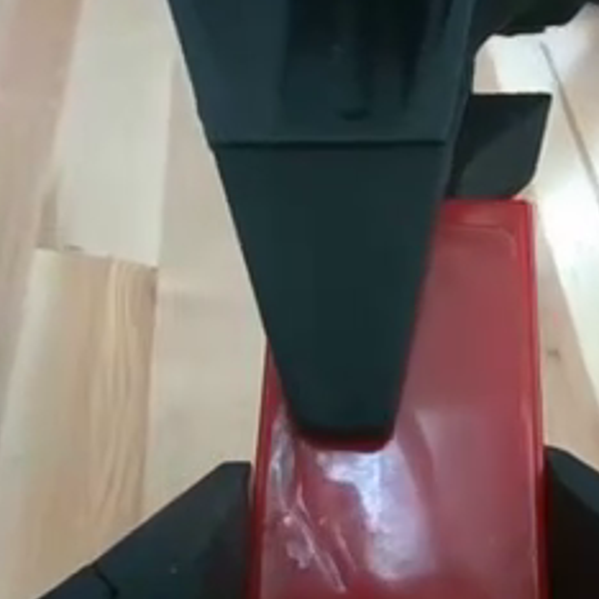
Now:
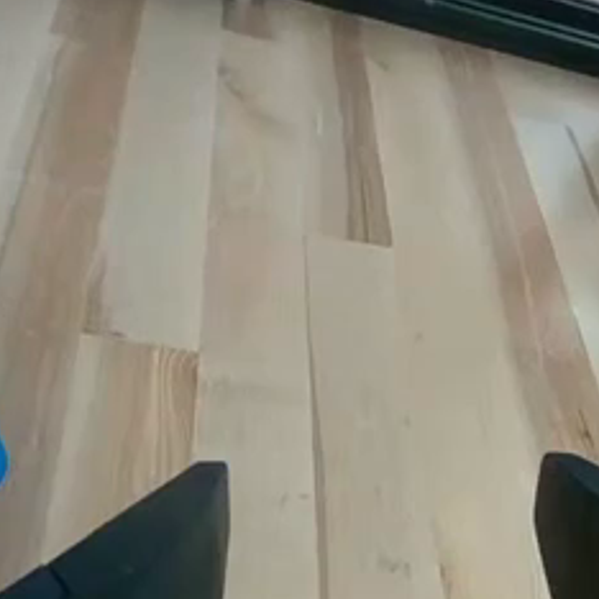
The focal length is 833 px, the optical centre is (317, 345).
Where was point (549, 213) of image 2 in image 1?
hidden
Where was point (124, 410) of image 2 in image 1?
[80, 326]
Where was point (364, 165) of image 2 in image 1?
hidden
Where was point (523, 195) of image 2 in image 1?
hidden
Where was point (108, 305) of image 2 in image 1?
[63, 219]
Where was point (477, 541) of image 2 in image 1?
hidden
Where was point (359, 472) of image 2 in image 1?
hidden
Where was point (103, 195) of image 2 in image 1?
[57, 106]
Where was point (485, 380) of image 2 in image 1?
hidden
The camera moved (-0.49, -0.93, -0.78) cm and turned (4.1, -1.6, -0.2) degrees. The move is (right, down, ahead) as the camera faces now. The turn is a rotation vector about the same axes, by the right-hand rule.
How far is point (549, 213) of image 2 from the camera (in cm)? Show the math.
In image 1: hidden, so can't triangulate
Depth by eye ≈ 44.4 cm
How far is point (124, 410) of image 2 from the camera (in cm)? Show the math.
In image 1: (80, 326)
Lens distortion: small
Without the rotation = (80, 326) rotated by (-4.1, 1.6, 0.2) degrees = (105, 385)
Parallax in y = 385 - 410 = -25 px
Pixels from centre = 385 - 345 = 40 px
Depth = (focal length · move down - pixels from centre · move ahead) / parallax = (833 · (-0.93) - 40 · (-0.78)) / (-25) = (-774.69 - (-31.2)) / (-25) = -743.49 / (-25) = 29.7 cm
